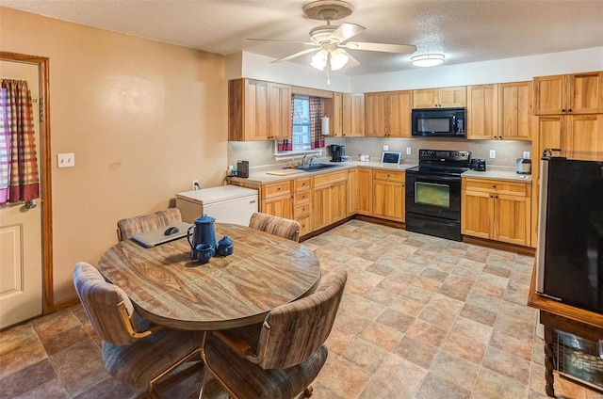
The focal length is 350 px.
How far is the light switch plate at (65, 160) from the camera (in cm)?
301.2
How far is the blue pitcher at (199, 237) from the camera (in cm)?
206.4
